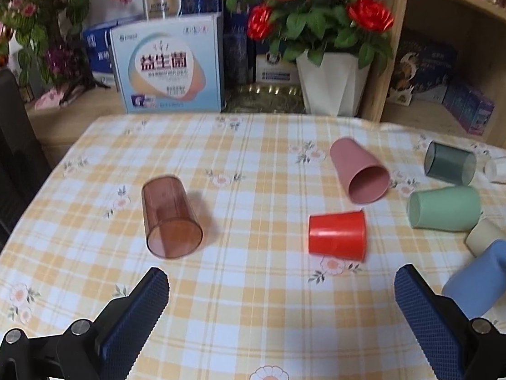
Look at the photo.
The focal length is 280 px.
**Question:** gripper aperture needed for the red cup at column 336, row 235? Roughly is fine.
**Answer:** That'd be about 7 centimeters.

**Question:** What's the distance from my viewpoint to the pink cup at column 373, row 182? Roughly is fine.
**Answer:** About 44 centimeters from the camera.

